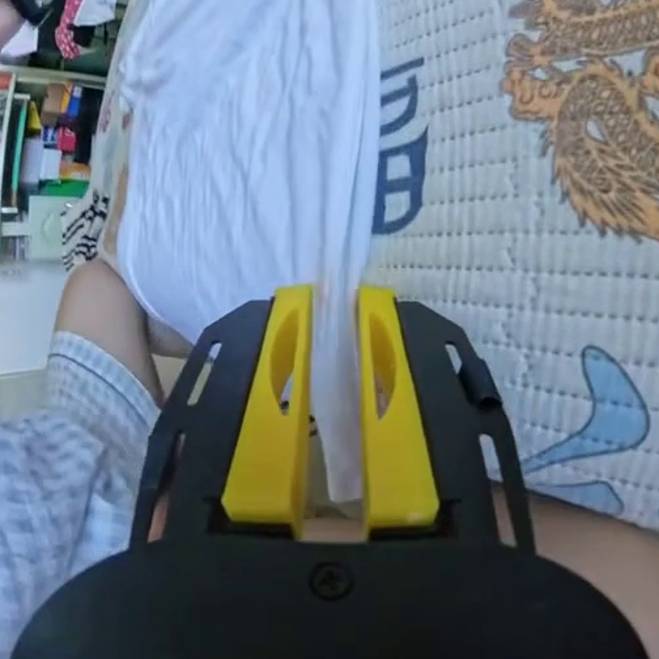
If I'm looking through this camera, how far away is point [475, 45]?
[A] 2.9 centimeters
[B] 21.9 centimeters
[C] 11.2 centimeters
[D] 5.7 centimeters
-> C
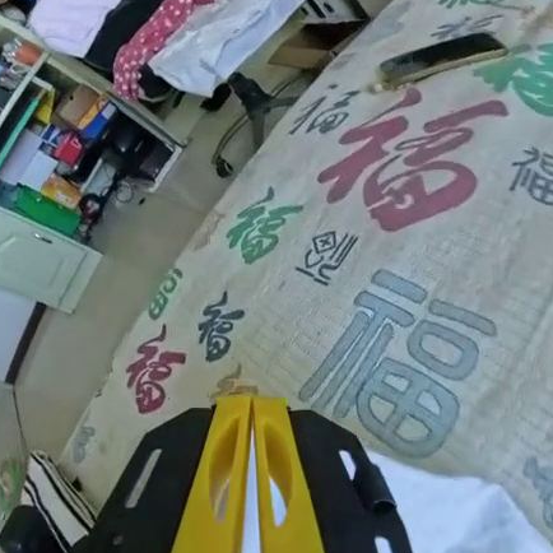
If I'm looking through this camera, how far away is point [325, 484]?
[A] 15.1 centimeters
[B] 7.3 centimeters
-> B
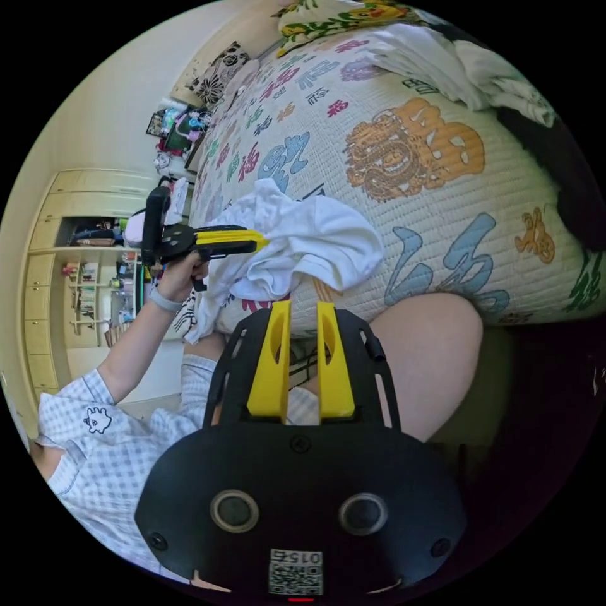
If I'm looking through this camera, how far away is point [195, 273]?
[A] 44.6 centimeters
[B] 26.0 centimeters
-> B
